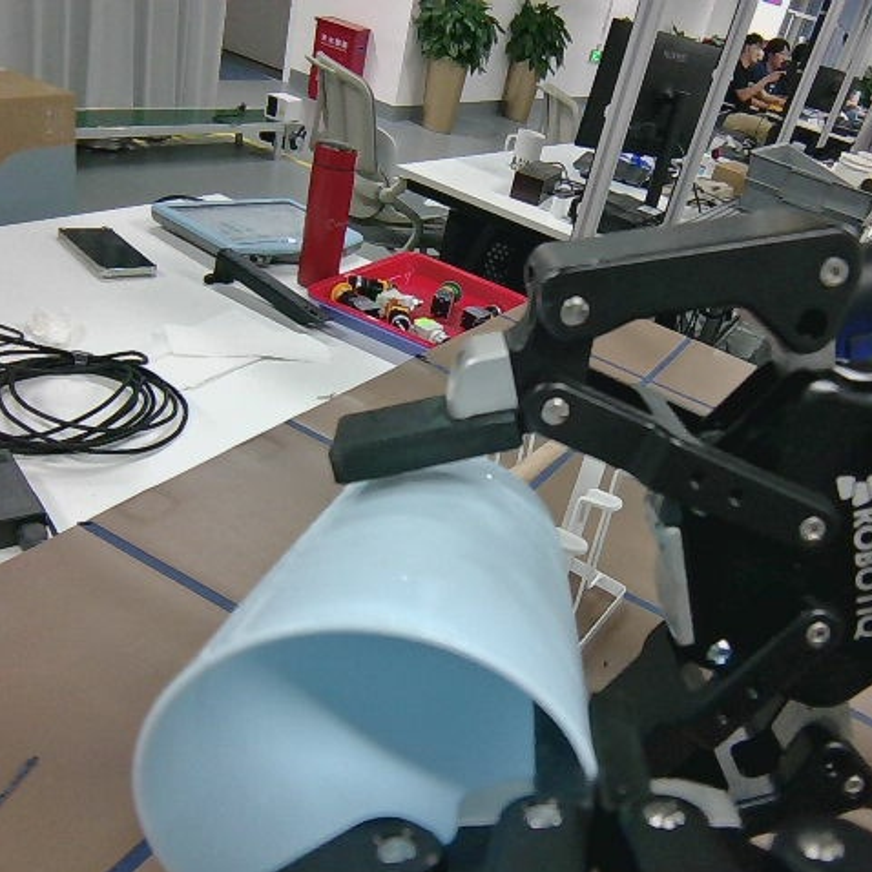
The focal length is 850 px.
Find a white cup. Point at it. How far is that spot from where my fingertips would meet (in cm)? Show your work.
Where the fingertips would meet: pixel (593, 744), depth ≈ 16.0 cm
White cup: pixel (374, 683), depth ≈ 18.8 cm
Forward = object depth − fingertip depth = 18.8 − 16.0 = 2.8 cm
Right of the fingertips ≈ -4.6 cm
Down from the fingertips ≈ -0.4 cm
Distance = √(forward² + right² + down²) = √(2.8² + (-4.6)² + (-0.4)²) = 5.4 cm
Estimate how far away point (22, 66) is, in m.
3.415
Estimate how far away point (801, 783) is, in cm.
20.1
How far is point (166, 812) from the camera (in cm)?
14.6
